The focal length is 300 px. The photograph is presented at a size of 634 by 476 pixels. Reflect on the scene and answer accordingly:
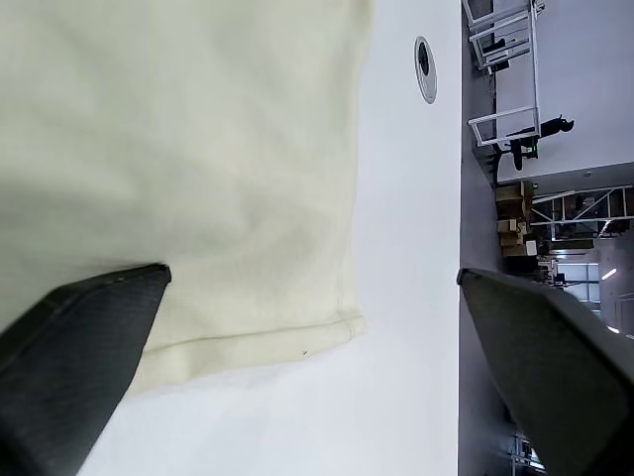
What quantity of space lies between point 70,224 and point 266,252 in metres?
0.069

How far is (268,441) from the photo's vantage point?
0.143 meters

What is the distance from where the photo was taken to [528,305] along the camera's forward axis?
0.216 ft

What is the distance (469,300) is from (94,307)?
0.100 metres

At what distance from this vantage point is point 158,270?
9.0 centimetres

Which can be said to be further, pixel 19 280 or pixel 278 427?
pixel 278 427

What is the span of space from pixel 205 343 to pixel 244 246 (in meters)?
0.041

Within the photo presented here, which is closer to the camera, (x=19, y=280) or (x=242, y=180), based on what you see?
(x=19, y=280)

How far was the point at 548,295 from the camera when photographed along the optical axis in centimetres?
6.2

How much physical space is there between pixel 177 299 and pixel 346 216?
4.48 inches

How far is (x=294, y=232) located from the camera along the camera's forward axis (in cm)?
14.8

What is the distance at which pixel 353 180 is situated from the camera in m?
0.194

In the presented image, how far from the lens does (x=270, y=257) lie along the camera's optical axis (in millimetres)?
137

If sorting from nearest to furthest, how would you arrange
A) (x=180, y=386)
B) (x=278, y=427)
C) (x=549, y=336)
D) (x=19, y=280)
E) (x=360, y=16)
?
(x=549, y=336) → (x=19, y=280) → (x=180, y=386) → (x=278, y=427) → (x=360, y=16)

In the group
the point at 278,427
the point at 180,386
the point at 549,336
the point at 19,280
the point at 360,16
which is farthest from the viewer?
the point at 360,16

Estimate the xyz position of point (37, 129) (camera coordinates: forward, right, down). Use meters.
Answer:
(0.081, -0.076, -0.034)

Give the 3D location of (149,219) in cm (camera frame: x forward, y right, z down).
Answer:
(9.7, -5.4, -1.1)

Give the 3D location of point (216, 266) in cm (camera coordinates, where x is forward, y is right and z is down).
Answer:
(11.7, -3.9, 0.4)

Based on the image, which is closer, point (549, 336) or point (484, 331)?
point (549, 336)

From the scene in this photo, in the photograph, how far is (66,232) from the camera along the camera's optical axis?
8.6 centimetres

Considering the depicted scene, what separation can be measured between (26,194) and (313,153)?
11.5cm

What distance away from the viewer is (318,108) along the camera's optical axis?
162mm

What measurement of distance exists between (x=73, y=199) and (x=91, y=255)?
17 millimetres
